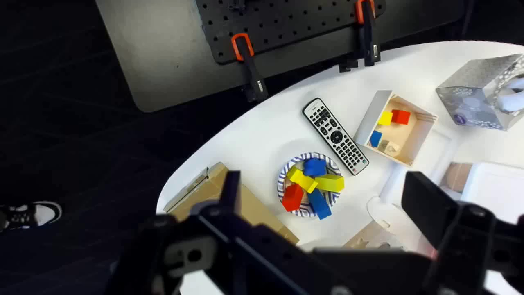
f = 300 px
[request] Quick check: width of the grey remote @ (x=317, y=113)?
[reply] 4.9 centimetres
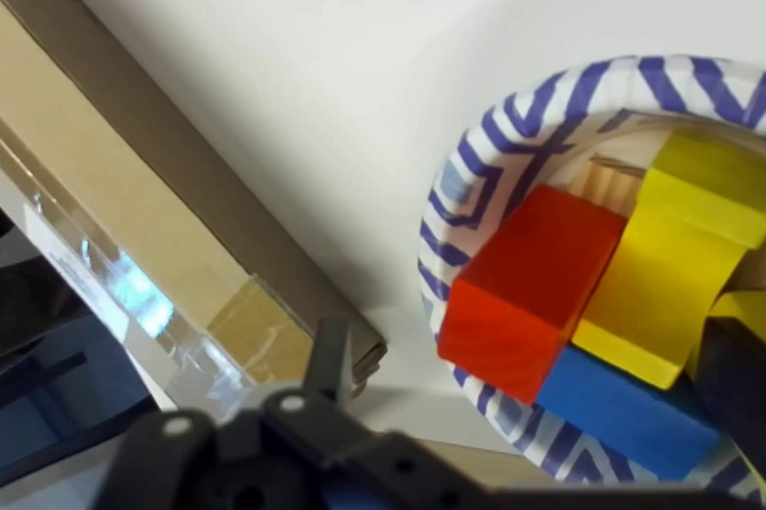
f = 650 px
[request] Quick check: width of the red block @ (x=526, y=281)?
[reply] 3.0 centimetres
